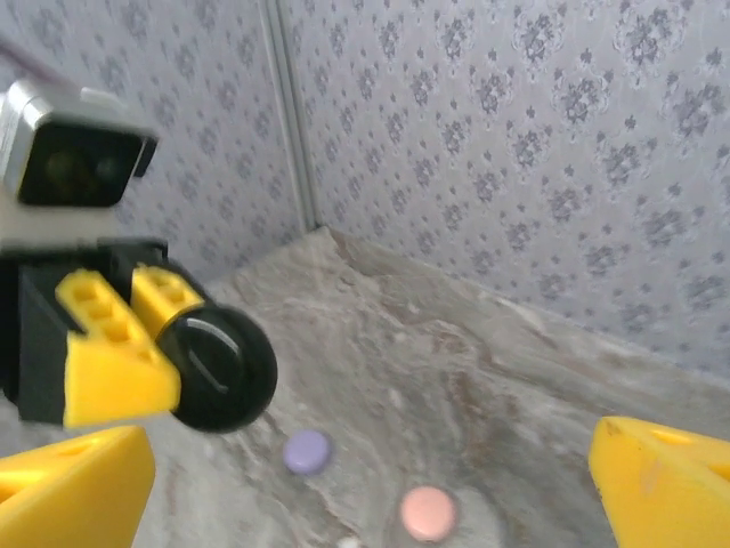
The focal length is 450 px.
Do you think the pink case at x=428, y=514 or the point at x=249, y=404 is closer to the camera?
Options: the pink case at x=428, y=514 | the point at x=249, y=404
-> the point at x=249, y=404
Report the depth value at the held case at x=219, y=369.
Options: 16 cm | 8 cm
-> 16 cm
In this picture, how far from the camera is the point at x=622, y=381?
Options: 53 cm | 29 cm | 15 cm
-> 53 cm
Looking at this photo, what's the depth of the point at x=593, y=232?
Options: 90 cm | 57 cm | 35 cm
-> 57 cm
From the camera, how far is the point at x=508, y=178?
Options: 62 cm | 124 cm
-> 62 cm
Camera distance of the point at x=660, y=104?
Options: 74 cm | 28 cm | 121 cm | 46 cm
-> 46 cm
What distance is there between the held case at x=219, y=369 and the point at x=622, y=381?
Options: 53 cm | 37 cm | 105 cm | 75 cm
-> 53 cm
